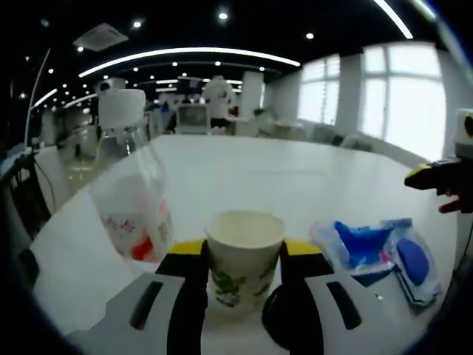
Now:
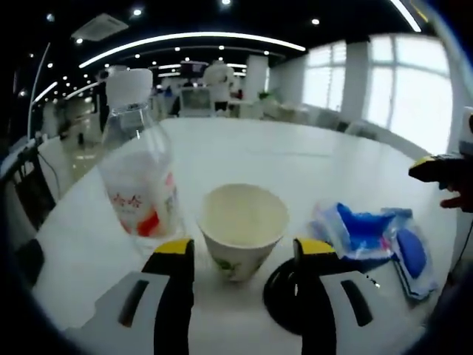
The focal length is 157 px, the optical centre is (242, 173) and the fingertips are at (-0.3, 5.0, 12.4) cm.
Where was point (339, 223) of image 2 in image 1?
[338, 241]
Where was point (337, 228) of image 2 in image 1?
[335, 247]
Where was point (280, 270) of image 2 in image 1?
[278, 291]
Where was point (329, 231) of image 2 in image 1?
[328, 251]
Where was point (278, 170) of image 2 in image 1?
[274, 189]
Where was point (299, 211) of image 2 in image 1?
[297, 230]
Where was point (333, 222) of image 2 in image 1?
[331, 241]
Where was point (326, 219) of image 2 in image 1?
[324, 238]
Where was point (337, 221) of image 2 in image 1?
[335, 240]
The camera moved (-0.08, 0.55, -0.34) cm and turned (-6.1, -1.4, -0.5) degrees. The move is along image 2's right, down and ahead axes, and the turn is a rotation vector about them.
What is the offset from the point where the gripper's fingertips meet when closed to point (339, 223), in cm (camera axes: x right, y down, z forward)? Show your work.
Match in image 1: (338, 241)
Lens distortion: too large to triangulate
Estimated depth ≈ 14.2 cm
Right of the camera ≈ 10.7 cm
Down from the camera ≈ 5.4 cm
From the fingertips = (right, down, depth) − fingertips = (10.7, 5.4, 14.2) − (-0.3, 5.0, 12.4) = (11.0, 0.4, 1.8) cm
Between the fingers? no
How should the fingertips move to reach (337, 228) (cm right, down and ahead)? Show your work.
Match in image 1: (335, 247)
Lens distortion: too large to triangulate
Estimated depth ≈ 14.1 cm
Right of the camera ≈ 10.3 cm
Down from the camera ≈ 6.0 cm
From the fingertips = (right, down, depth) − fingertips = (10.3, 6.0, 14.1) − (-0.3, 5.0, 12.4) = (10.6, 1.0, 1.7) cm
Between the fingers? no
